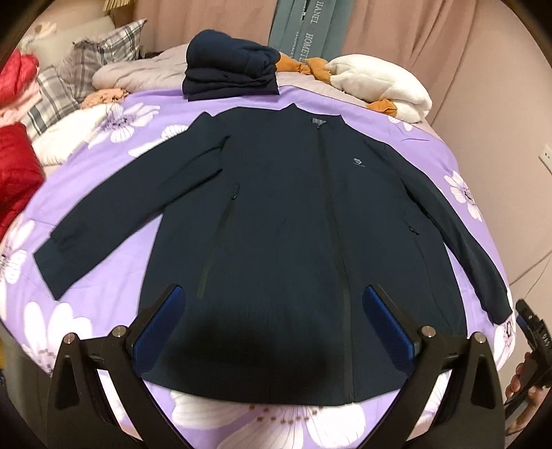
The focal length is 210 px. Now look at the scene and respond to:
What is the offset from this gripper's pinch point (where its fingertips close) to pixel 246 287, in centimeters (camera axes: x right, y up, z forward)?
(-3.4, -3.6, 10.3)

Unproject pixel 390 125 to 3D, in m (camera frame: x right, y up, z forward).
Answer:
(0.413, 0.359, 0.617)

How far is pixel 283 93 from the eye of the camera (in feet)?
1.884

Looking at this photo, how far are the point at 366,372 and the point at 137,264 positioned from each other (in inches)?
12.37

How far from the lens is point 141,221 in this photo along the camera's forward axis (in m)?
0.262

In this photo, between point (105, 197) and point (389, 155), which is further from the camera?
point (389, 155)

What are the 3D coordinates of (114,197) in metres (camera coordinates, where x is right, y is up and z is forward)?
(-0.260, 0.046, 0.265)

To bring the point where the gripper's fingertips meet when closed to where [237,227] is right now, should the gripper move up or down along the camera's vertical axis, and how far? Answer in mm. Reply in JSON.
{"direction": "up", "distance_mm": 33}

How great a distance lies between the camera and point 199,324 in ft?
0.642

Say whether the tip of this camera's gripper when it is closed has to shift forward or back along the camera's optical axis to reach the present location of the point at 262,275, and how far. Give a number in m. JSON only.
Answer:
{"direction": "forward", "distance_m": 0.116}

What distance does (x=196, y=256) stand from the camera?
245 mm

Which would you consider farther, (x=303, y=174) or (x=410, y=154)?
(x=410, y=154)

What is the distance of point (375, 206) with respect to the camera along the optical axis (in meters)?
0.348

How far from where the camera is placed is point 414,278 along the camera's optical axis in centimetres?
27.6

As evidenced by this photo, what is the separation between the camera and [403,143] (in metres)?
0.614

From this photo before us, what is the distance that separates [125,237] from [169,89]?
570mm

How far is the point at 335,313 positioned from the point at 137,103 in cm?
76.7

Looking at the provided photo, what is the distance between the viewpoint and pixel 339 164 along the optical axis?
0.412 m

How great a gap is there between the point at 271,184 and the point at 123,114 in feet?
1.792

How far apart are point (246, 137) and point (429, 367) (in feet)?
1.492

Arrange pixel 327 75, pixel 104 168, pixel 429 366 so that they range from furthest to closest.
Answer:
pixel 327 75, pixel 104 168, pixel 429 366

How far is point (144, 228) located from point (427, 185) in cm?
59.0

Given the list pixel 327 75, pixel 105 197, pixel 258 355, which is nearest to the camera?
pixel 258 355

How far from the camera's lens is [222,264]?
0.245 meters

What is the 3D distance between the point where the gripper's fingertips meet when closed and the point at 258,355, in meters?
0.116

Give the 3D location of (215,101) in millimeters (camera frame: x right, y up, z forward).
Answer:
(-178, 370, 533)
